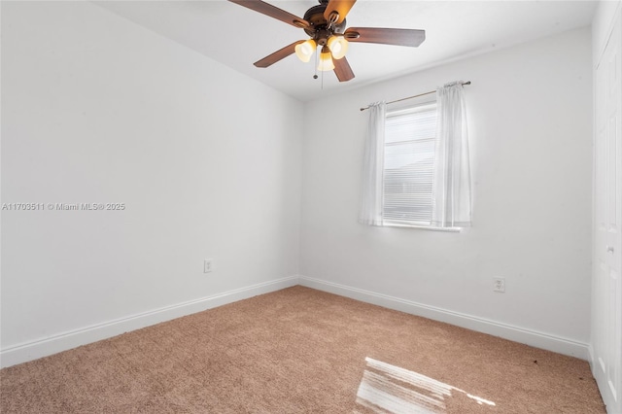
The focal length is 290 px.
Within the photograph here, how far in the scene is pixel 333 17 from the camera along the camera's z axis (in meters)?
1.60

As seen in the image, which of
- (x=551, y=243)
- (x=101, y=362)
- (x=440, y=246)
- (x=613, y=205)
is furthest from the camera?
(x=440, y=246)

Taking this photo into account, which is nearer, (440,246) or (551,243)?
(551,243)

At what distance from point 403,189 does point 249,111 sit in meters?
1.92

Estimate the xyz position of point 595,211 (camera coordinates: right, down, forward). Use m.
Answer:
(1.96, 0.03, 1.99)

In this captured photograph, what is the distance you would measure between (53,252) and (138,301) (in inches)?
28.4

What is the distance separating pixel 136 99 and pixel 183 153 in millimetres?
549

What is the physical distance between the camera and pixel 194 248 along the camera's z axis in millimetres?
2797

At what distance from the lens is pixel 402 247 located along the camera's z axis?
3.01 meters

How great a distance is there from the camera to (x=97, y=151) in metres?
2.17

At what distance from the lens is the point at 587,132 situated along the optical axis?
6.93 ft

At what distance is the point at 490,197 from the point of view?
8.17 ft

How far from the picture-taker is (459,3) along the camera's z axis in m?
1.98

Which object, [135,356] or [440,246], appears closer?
[135,356]

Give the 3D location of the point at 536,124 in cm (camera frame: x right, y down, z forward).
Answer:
(180, -65, 230)

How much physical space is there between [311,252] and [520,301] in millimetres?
2247

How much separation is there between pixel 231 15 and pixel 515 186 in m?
2.62

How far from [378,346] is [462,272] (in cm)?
107

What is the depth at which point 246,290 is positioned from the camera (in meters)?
3.26

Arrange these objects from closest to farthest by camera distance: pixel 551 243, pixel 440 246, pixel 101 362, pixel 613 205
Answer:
pixel 613 205 → pixel 101 362 → pixel 551 243 → pixel 440 246

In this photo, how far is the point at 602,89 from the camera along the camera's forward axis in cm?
179

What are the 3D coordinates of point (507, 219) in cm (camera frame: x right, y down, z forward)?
(164, 10, 241)

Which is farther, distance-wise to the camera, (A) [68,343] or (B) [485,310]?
(B) [485,310]
